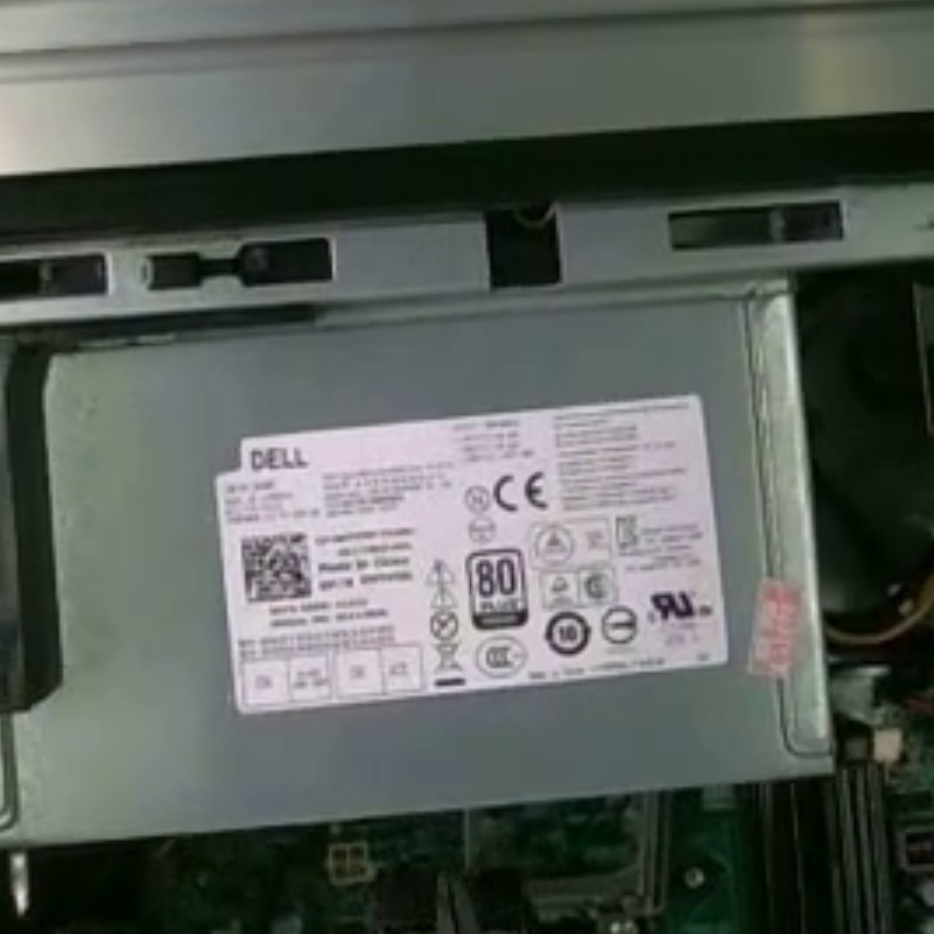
width (the white label at (x=487, y=550)) ... 4.2 cm
the white label at (x=487, y=550) camera range ... 21.6 cm
the white label at (x=487, y=550) end-to-end length ... 7.6 cm
